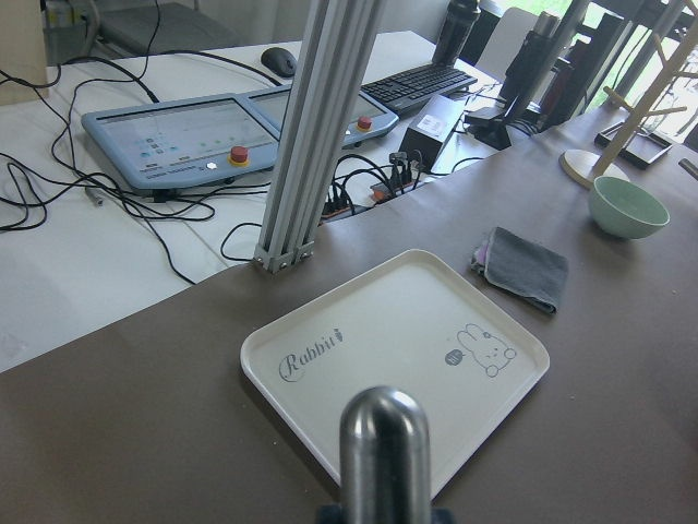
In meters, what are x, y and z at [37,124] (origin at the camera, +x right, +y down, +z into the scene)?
(-0.509, -0.228, 0.826)

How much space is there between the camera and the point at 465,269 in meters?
0.682

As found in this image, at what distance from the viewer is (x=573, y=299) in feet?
2.296

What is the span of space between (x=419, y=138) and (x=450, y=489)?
745 millimetres

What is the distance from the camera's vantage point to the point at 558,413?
54.4 cm

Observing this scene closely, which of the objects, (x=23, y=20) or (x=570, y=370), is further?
(x=23, y=20)

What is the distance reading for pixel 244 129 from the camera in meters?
0.936

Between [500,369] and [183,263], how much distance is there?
0.432 m

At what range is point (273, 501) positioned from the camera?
39.8 cm

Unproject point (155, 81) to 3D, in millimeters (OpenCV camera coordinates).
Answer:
(-394, -372, 1028)

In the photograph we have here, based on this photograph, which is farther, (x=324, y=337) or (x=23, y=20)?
(x=23, y=20)

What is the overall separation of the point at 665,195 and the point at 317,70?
922mm

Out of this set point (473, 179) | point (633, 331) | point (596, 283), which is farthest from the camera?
point (473, 179)

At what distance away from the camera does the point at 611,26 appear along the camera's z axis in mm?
1065

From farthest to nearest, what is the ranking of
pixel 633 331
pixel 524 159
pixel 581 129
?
pixel 581 129
pixel 524 159
pixel 633 331

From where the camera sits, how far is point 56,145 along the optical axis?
80.1 cm

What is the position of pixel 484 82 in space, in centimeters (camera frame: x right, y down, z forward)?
(40.6, -54.8, 152.5)

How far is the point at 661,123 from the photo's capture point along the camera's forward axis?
122.1 centimetres

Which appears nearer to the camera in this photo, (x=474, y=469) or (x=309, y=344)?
(x=474, y=469)

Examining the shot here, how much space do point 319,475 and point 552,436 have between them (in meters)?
0.253

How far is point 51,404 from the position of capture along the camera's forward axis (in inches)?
16.01

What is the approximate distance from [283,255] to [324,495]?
257 mm

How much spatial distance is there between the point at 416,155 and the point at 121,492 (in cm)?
83.6
